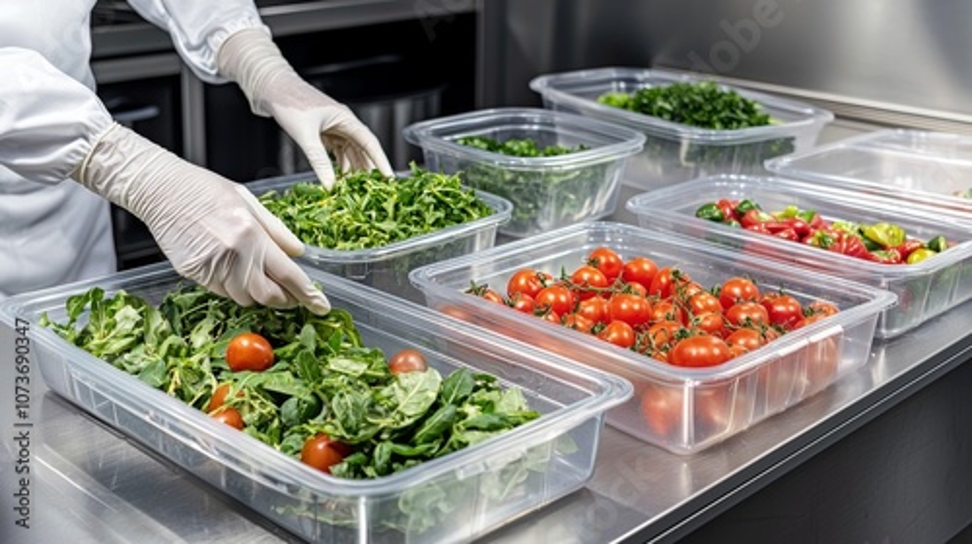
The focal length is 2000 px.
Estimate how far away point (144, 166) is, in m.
1.530
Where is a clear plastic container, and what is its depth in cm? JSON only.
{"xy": [656, 381], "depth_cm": 142.2}
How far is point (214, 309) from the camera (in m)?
1.501
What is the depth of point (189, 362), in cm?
141.0
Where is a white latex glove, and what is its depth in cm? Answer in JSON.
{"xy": [201, 222], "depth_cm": 148.6}
